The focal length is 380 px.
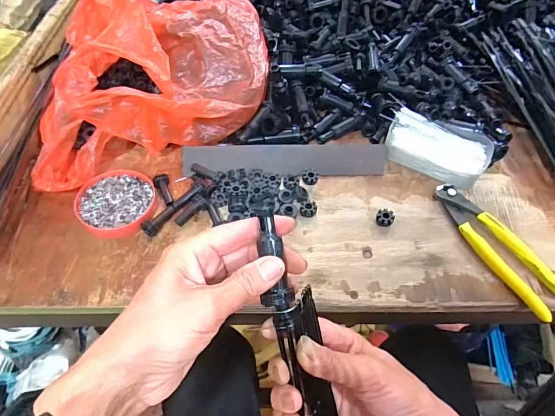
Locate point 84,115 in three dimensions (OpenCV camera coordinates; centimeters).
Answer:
(-19.6, -9.4, 38.0)

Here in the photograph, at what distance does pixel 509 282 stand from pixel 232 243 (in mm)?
286

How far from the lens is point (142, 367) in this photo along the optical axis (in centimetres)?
20.1

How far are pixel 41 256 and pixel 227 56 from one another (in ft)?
1.004

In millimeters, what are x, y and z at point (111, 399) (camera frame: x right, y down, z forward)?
(-88, 102, 198)

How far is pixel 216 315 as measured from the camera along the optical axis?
8.41 inches

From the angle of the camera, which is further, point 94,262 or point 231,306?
point 94,262

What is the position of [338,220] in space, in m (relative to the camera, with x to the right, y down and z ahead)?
(0.068, 0.014, 0.419)

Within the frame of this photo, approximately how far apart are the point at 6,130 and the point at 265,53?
12.46 inches

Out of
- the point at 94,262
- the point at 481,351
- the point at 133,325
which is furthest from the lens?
the point at 481,351

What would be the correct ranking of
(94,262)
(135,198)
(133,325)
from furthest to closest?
(135,198) > (94,262) > (133,325)

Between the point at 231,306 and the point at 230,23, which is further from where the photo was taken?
the point at 230,23

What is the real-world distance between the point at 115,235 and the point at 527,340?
873 millimetres

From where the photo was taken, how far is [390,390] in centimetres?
25.1

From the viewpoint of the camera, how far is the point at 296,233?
404 millimetres

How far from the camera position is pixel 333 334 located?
28.8cm

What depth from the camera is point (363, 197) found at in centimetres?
43.9

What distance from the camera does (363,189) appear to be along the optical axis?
0.446m

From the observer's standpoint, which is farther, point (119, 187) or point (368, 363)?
point (119, 187)

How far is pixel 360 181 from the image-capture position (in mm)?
453

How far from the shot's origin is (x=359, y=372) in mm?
253

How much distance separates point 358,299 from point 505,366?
68.6cm

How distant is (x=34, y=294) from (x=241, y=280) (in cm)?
23.8
